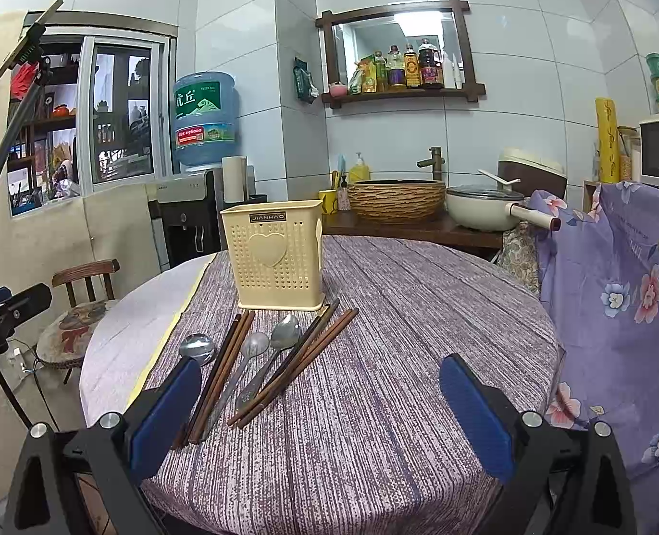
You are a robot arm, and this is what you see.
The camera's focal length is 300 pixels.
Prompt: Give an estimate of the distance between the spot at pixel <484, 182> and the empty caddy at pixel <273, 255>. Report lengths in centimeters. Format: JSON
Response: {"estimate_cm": 113.6}

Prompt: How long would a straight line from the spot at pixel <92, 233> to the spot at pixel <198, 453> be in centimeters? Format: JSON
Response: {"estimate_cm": 102.4}

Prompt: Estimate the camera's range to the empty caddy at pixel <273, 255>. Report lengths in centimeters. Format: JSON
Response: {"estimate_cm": 40.9}

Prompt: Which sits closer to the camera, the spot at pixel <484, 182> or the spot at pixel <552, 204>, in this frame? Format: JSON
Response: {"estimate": "spot at pixel <552, 204>"}

